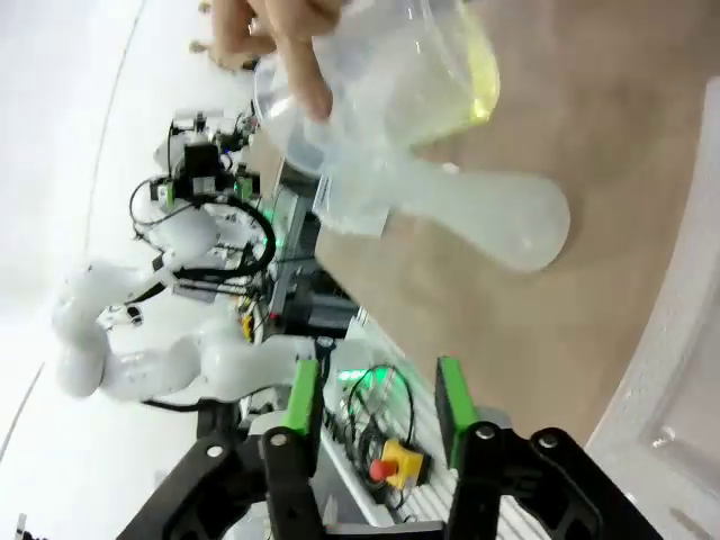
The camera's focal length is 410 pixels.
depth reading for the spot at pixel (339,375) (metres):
0.90
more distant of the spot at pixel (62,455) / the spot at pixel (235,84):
spot at pixel (235,84)
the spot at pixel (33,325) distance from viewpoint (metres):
3.46
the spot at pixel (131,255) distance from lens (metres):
4.27
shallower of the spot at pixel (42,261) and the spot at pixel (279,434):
spot at pixel (279,434)
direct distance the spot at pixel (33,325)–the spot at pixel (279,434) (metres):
4.98
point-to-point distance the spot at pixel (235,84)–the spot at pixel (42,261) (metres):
3.15
